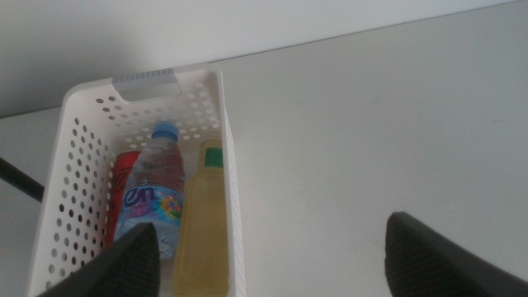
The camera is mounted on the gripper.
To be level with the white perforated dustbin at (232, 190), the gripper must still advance 22.1 centimeters.
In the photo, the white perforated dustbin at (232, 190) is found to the left of the gripper.
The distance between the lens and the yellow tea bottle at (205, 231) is 38.7 centimeters.
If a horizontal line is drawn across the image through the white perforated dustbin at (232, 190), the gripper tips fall below it.
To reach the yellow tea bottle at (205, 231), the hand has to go left.
